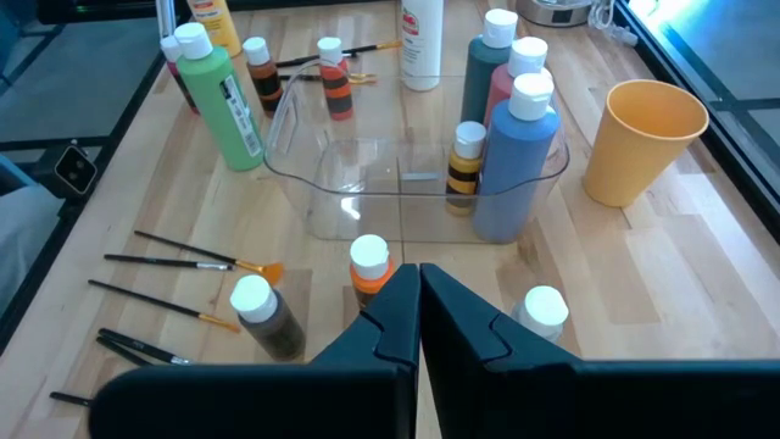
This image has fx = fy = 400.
<question>Using top-left origin pixel coordinates, which of the yellow bottle at (223, 31) or the smooth white cap at (252, 298) has the minimum vertical coordinate?
(a) the smooth white cap (b) the yellow bottle</question>
<answer>b</answer>
<question>Suppose you tipped the photo onto its side so its top edge faced right. Which of the smooth white cap at (252, 298) or the yellow bottle at (223, 31) would sit nearer the right edge?
(a) the smooth white cap (b) the yellow bottle</question>
<answer>b</answer>
<question>Would it be accurate to say the smooth white cap at (252, 298) is farther from the camera than the yellow bottle at (223, 31)?
(a) yes (b) no</question>
<answer>b</answer>
